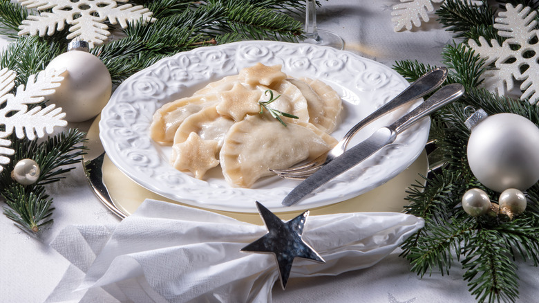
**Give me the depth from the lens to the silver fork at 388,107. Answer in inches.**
Around 28.0 inches.

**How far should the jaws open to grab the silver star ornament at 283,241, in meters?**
Around 0.060 meters.

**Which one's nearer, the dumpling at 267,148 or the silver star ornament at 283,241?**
The silver star ornament.

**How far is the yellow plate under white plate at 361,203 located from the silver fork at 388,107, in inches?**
Around 4.4 inches.

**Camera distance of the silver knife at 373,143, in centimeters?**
Around 66.0 centimeters.

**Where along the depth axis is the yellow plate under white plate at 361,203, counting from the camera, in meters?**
Around 0.637 meters.

